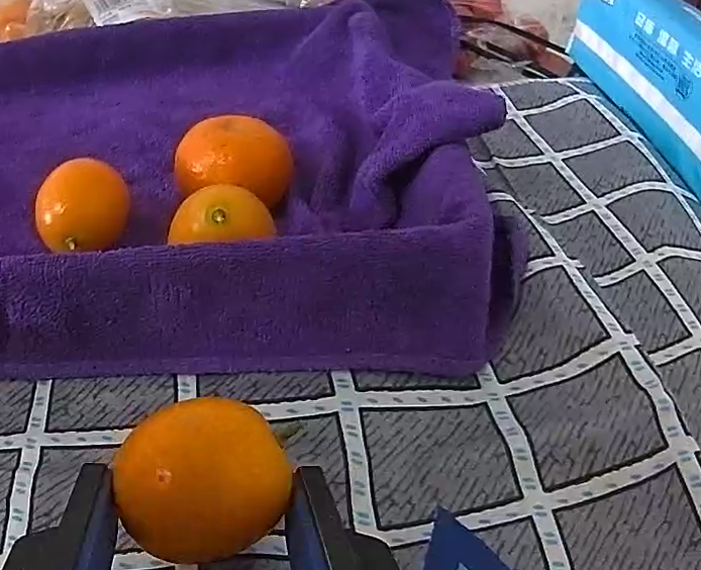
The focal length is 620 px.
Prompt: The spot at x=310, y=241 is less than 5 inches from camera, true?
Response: no

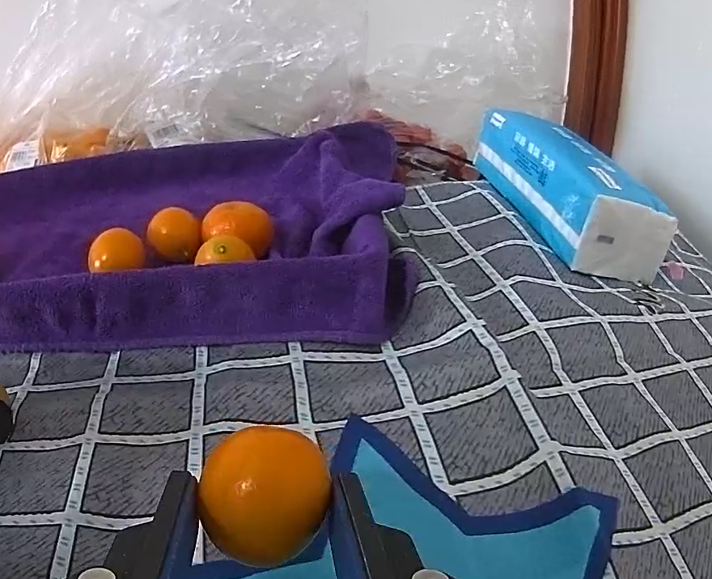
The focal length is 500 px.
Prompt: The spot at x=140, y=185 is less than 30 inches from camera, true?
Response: yes

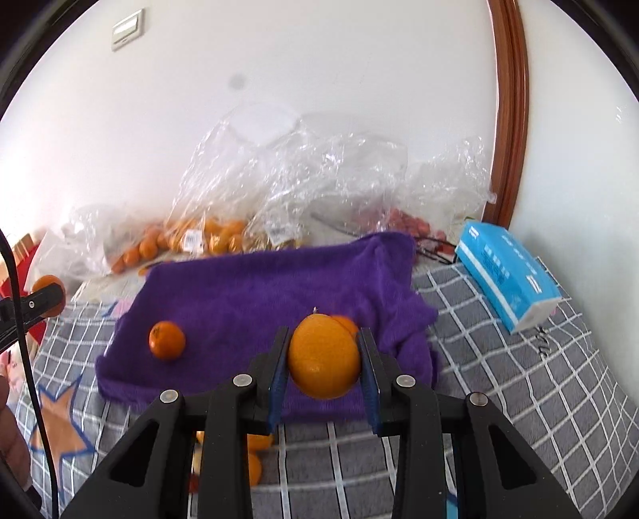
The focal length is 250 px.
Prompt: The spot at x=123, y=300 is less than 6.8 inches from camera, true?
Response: no

